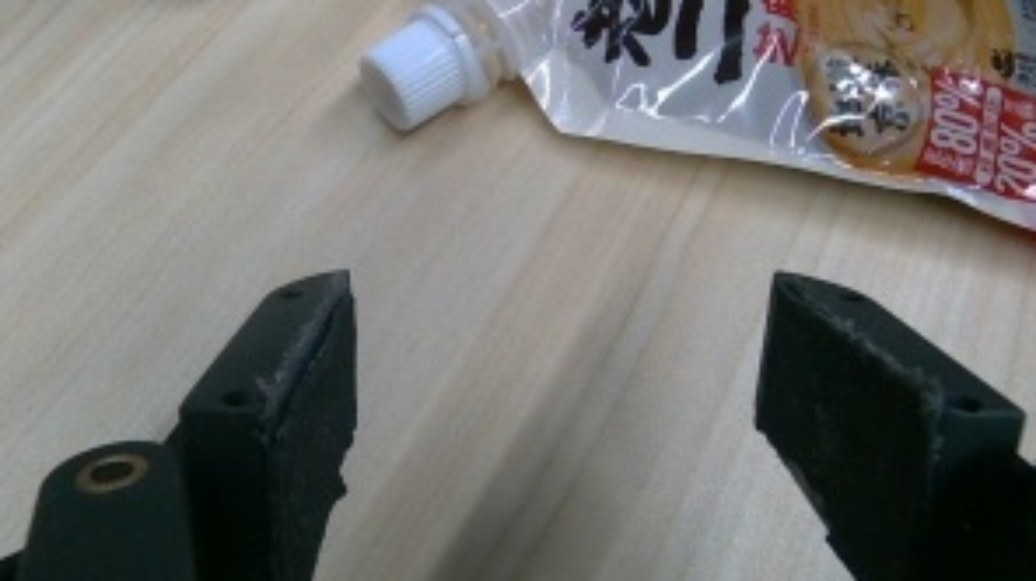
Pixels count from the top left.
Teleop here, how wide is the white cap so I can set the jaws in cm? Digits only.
2.3
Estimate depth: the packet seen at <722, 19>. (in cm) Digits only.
15.6
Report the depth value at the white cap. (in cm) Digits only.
14.8
